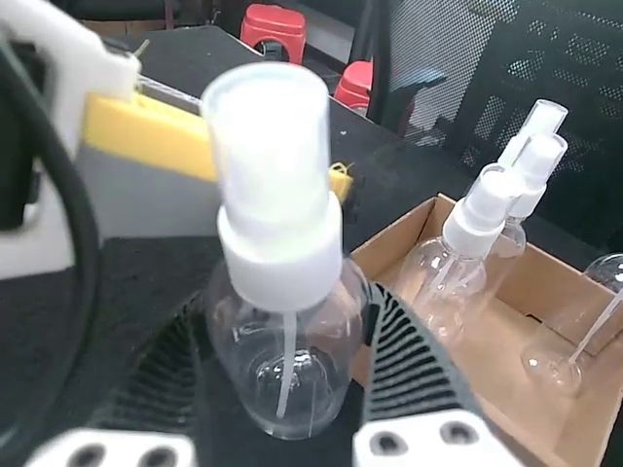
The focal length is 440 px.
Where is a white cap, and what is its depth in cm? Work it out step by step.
Position in the image: (474, 223)
Edges: (462, 198), (504, 223)
Span in the image = √((504 − 462)² + (223 − 198)²) = 49 px
Actual span ≈ 2.2 cm
Distance = focal length × actual span / span in the image = 440 × 2.2 / 49 = 19.8 cm
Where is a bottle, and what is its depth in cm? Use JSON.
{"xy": [286, 301], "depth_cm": 10.5}
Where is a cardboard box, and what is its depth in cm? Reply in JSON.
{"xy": [550, 428], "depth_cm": 26.3}
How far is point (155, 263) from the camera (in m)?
0.303
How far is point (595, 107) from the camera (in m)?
0.540
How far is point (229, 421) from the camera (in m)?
0.231
